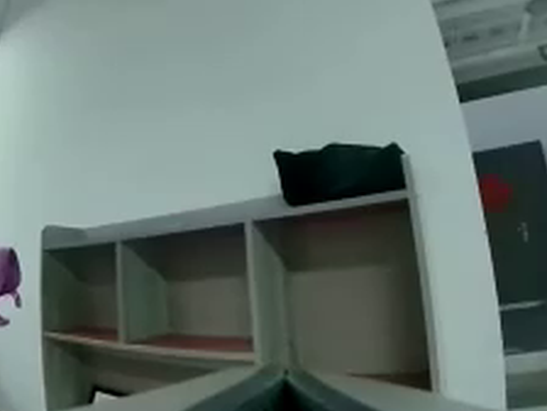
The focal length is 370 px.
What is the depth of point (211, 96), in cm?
84.9
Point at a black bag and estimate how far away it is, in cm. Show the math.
Location: (328, 174)
Opposite edges: (282, 180), (401, 163)
Size in the image = sqrt((401 - 282)**2 + (180 - 163)**2) = 120 px
Physical size ~ 19.8 cm
Distance from the camera = focal length * physical size / size in the image = 370 * 19.8 / 120 = 61.0 cm
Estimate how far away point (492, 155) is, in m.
3.465
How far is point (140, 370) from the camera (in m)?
0.783
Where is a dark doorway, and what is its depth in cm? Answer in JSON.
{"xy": [518, 209], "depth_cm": 328.1}
